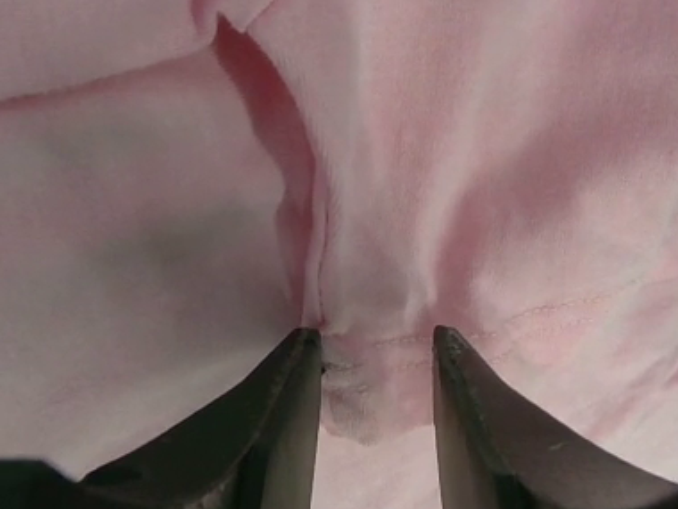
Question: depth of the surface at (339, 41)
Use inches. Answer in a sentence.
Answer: In this image, the depth of the surface at (339, 41) is roughly 4.7 in.

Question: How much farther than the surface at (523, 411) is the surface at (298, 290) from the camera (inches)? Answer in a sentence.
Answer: Relative to the surface at (523, 411), the surface at (298, 290) is further back by 2.0 in.

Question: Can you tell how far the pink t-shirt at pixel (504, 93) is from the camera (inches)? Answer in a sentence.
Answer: By my estimate, the pink t-shirt at pixel (504, 93) is 5.6 in from the camera.

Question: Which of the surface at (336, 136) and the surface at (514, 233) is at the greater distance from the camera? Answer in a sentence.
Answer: Between the surface at (336, 136) and the surface at (514, 233), the one lying at greater depth is the surface at (514, 233).

